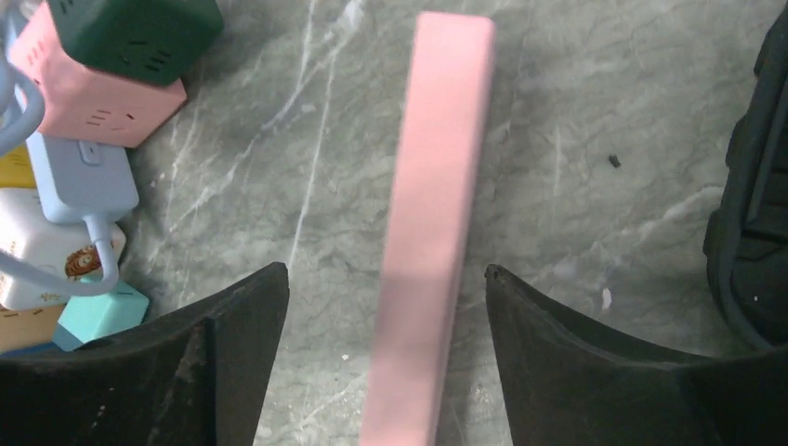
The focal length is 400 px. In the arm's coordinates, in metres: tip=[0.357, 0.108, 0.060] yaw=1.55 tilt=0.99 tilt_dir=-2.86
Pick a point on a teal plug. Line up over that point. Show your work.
Teal plug: at (97, 316)
Spot straight below the gripper: (396, 270)
Error right in the picture ≈ -0.200 m
Error up in the picture ≈ -0.034 m
Picture right, in the arm's axes = (cos(yaw), sin(yaw)) = (cos(1.55), sin(1.55)) = (0.021, 1.000)
Picture up, in the arm's axes = (-sin(yaw), cos(yaw)) = (-1.000, 0.021)
Move = error right × picture right + error up × picture up = -0.200 × (0.021, 1.000) + (-0.034) × (-1.000, 0.021) = (0.030, -0.201) m
Goal = tip + move = (0.357, 0.108) + (0.030, -0.201) = (0.387, -0.093) m
Distance to move = √(0.030² + (-0.201)²) = 0.203 m
Lined up before moving (within 0.02 m)? 0.203 ≥ 0.02, so no
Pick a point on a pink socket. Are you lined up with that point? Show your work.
Pink socket: at (108, 109)
Spot straight below the gripper: (396, 270)
Error right in the picture ≈ -0.181 m
Error up in the picture ≈ 0.087 m
Picture right, in the arm's axes = (cos(yaw), sin(yaw)) = (cos(1.55), sin(1.55)) = (0.021, 1.000)
Picture up, in the arm's axes = (-sin(yaw), cos(yaw)) = (-1.000, 0.021)
Move = error right × picture right + error up × picture up = -0.181 × (0.021, 1.000) + 0.087 × (-1.000, 0.021) = (-0.091, -0.179) m
Goal = tip + move = (0.357, 0.108) + (-0.091, -0.179) = (0.266, -0.071) m
Distance to move = √((-0.091)² + (-0.179)²) = 0.201 m
Lined up (within 0.02 m)? 0.201 ≥ 0.02, so no
